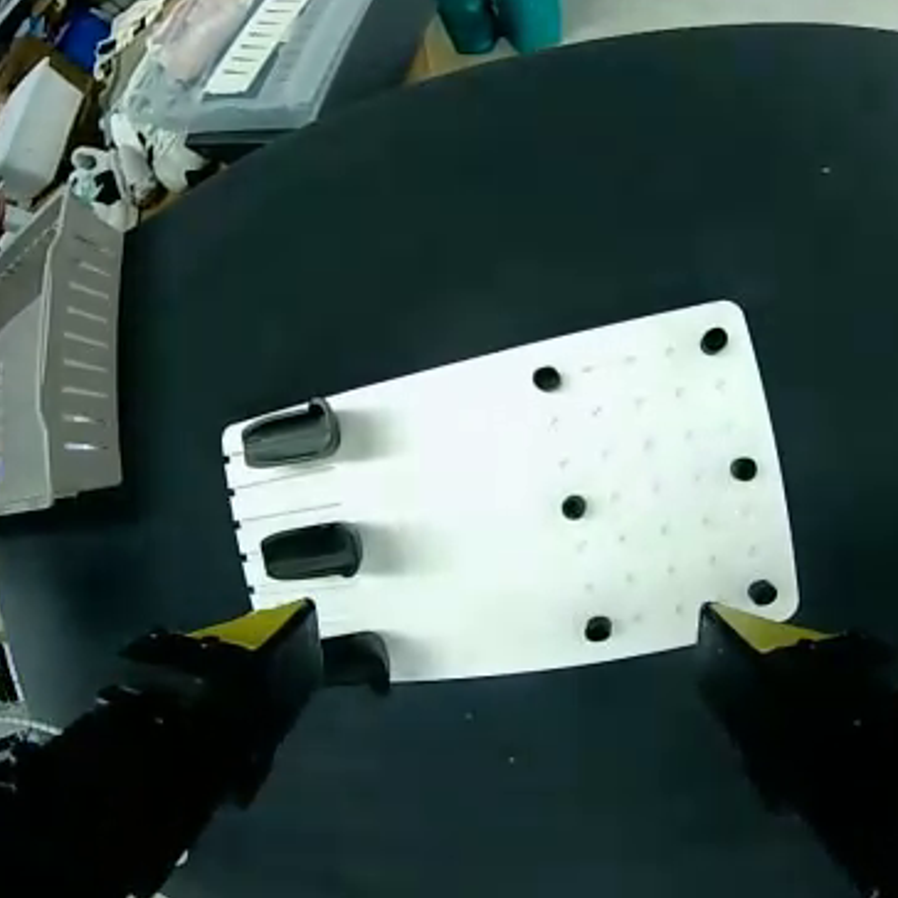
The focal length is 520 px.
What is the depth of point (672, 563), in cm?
22.8
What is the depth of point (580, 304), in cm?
25.2
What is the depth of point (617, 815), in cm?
22.9
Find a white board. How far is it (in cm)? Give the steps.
Position in the image: (457, 467)
Opposite edges: (476, 361), (545, 666)
Size in pixels = √((545 − 476)² + (666 − 361)²) = 313 px
Actual size ≈ 15.6 cm
Distance = focal length × actual size / size in pixels = 520 × 15.6 / 313 = 25.9 cm
